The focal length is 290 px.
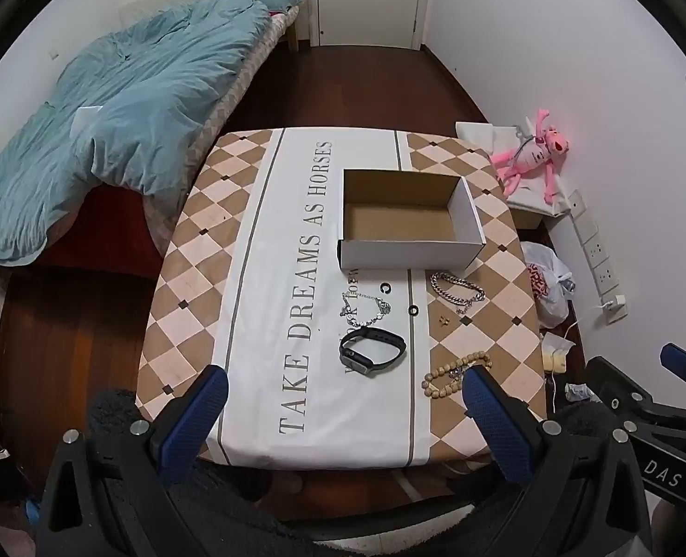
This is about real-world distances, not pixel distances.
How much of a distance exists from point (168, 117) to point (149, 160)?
97mm

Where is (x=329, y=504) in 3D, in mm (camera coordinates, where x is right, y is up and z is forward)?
(-34, -593, 575)

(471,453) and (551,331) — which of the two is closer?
(471,453)

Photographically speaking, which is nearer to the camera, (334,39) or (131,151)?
(131,151)

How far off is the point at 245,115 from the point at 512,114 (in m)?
1.326

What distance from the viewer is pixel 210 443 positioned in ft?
0.904

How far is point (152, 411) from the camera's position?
0.285 m

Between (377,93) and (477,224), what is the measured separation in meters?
1.467

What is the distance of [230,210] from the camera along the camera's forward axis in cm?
42.5

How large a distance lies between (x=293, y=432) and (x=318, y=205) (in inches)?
12.62

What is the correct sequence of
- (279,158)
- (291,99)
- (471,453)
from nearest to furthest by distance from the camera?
(471,453), (279,158), (291,99)

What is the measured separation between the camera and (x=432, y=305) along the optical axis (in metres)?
0.359

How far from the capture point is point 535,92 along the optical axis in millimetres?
747

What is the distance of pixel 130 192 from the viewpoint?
0.425 meters

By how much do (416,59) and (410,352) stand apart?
2377mm

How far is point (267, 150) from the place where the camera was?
49.2 cm

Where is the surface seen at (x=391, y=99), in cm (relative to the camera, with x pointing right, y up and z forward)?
(27.7, 102.2, 137.5)

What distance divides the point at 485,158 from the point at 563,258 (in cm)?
59.3

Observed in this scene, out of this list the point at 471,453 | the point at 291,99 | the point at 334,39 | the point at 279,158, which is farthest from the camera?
the point at 334,39

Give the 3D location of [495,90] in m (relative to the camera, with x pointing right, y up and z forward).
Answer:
(0.748, 0.929, 1.024)

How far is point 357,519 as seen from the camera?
0.279 metres

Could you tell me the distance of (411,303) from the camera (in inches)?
14.18

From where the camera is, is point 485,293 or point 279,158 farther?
point 279,158
